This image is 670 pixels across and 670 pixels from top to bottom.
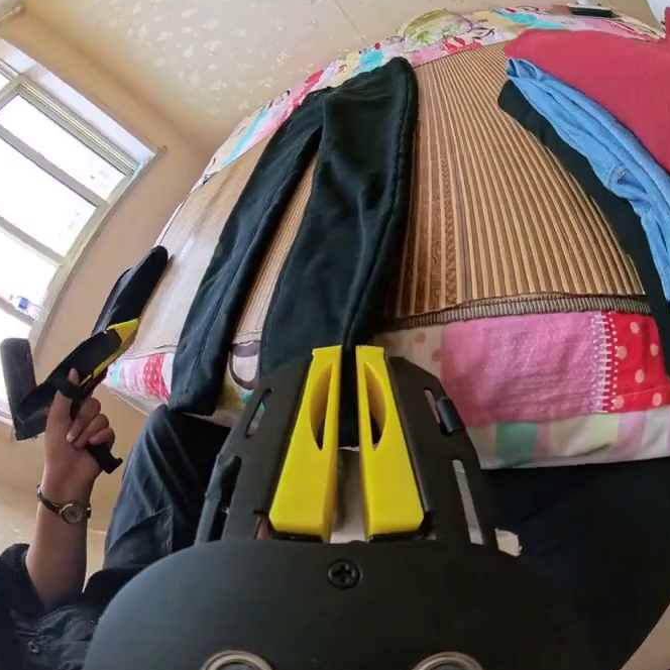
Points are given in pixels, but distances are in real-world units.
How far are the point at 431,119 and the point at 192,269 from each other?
0.58 m

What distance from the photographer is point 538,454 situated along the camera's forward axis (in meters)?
0.16

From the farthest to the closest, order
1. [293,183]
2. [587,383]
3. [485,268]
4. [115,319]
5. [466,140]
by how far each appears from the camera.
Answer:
1. [115,319]
2. [293,183]
3. [466,140]
4. [485,268]
5. [587,383]

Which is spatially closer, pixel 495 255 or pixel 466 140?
pixel 495 255

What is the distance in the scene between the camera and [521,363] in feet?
0.53

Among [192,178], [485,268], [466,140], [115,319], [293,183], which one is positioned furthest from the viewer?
[192,178]

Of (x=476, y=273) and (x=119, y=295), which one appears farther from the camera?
(x=119, y=295)

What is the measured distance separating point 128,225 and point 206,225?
115.4 centimetres

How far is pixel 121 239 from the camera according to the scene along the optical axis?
1.35 metres

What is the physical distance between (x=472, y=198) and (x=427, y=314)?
13.8 centimetres

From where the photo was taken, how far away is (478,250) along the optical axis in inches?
8.25

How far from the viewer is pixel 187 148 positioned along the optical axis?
5.462 ft

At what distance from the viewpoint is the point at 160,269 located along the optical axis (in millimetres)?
806

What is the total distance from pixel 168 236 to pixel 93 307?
0.70 metres

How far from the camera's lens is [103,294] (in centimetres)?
126.8

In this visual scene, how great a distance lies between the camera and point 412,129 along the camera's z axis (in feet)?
1.16

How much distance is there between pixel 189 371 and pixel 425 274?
12.60 inches

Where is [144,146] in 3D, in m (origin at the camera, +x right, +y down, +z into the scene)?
(-1.278, -1.293, 1.430)

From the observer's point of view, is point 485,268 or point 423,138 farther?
point 423,138

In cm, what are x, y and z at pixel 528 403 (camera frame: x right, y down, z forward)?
(12.7, 4.3, 15.7)

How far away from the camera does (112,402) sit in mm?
1225

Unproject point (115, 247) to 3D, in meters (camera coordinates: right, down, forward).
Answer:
(-1.272, -0.531, 1.326)

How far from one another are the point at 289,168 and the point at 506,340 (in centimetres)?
49.8
